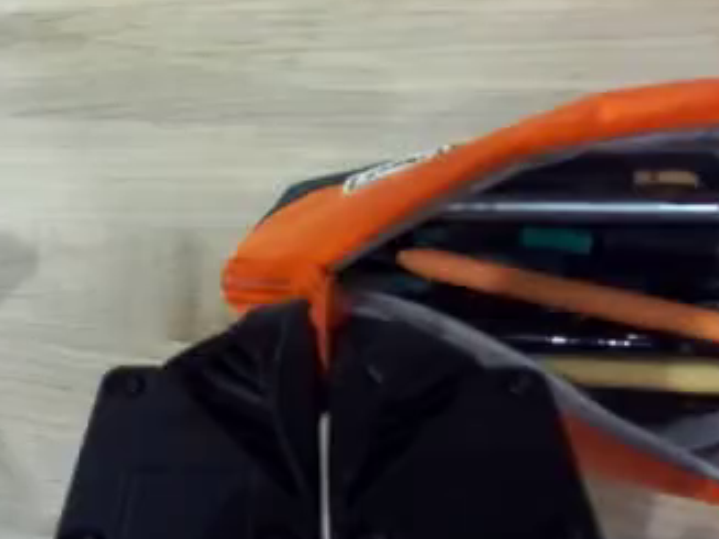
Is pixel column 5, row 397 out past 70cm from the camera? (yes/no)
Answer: no
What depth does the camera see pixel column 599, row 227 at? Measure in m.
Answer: 0.260m
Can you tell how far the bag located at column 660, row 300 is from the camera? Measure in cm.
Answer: 25.5cm
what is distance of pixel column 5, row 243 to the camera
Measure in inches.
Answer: 13.8in
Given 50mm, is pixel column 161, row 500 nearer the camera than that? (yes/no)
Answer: no
